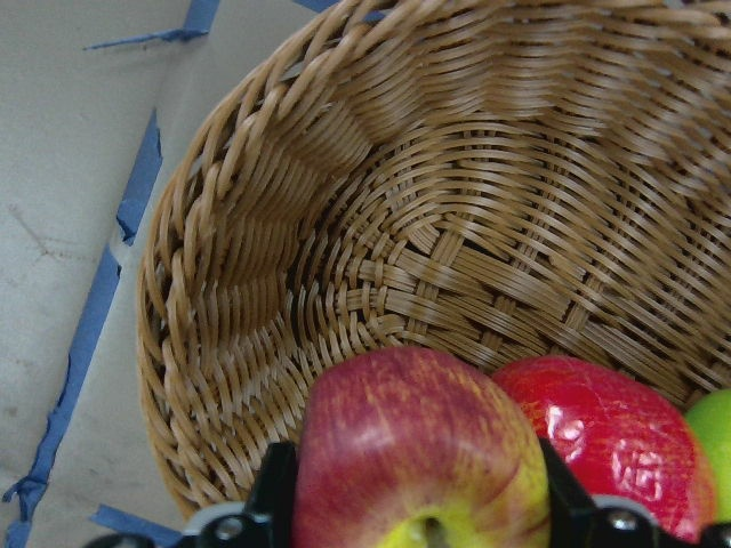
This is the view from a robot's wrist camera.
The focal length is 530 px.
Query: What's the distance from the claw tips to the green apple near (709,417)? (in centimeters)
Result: 11.7 cm
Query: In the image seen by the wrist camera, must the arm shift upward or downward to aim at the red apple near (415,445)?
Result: up
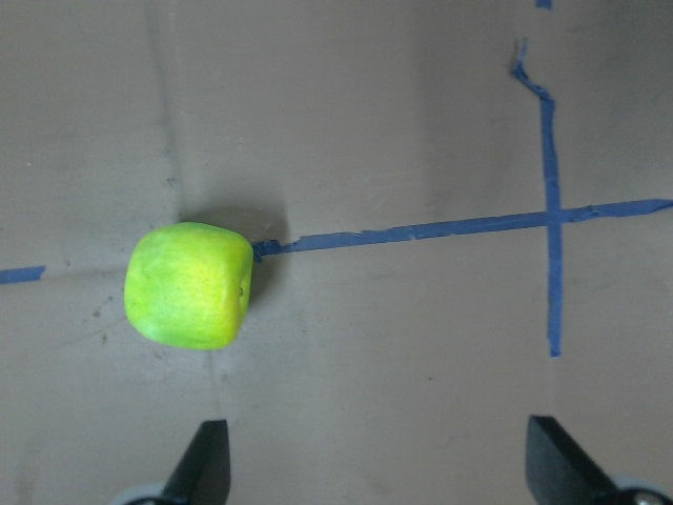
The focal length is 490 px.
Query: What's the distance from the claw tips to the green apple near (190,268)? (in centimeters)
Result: 15.5 cm
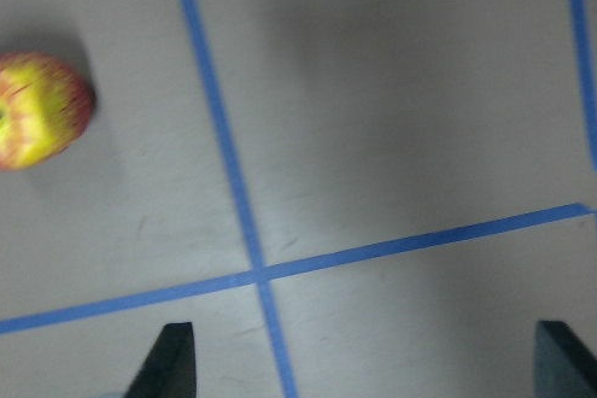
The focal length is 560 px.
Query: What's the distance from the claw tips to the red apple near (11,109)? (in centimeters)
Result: 23.7 cm
